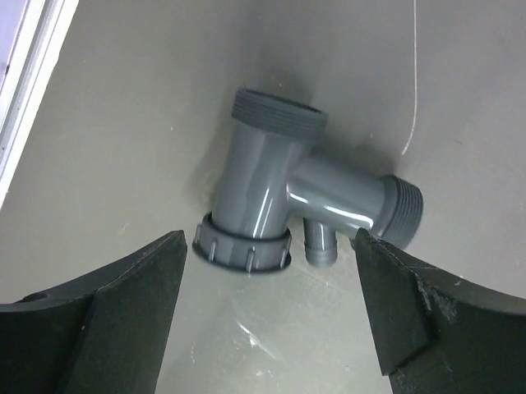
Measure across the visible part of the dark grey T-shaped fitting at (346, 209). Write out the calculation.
Real size ≈ 12.1 cm
Edges: (223, 174), (416, 230)
Apparent size = √((416 − 223)² + (230 − 174)²) = 201 px
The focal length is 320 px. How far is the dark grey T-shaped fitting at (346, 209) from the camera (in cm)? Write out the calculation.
Depth = focal length × real size ÷ apparent size = 320 × 12.1 ÷ 201 = 19.3 cm
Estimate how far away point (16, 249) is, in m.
0.276
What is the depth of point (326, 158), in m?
0.200
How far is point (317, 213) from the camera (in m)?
0.196
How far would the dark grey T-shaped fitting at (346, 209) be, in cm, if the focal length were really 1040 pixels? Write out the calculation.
Depth = focal length × real size ÷ apparent size = 1040 × 12.1 ÷ 201 = 62.6 cm
